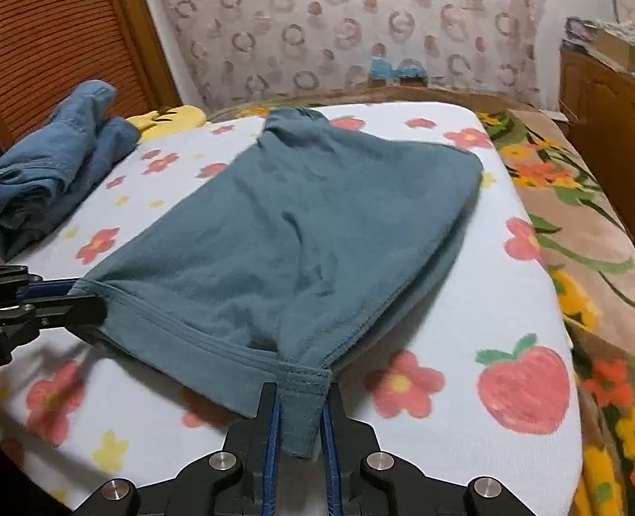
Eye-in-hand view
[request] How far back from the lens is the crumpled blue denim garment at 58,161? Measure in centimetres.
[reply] Around 30.0cm
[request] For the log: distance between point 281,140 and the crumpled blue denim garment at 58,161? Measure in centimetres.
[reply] Around 24.6cm
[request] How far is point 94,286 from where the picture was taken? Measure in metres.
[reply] Around 0.172m
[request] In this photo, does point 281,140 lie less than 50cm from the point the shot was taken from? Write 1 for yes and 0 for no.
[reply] 1
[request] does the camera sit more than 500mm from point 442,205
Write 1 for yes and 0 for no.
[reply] 0
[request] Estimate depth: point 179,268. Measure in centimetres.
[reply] Around 19.3cm
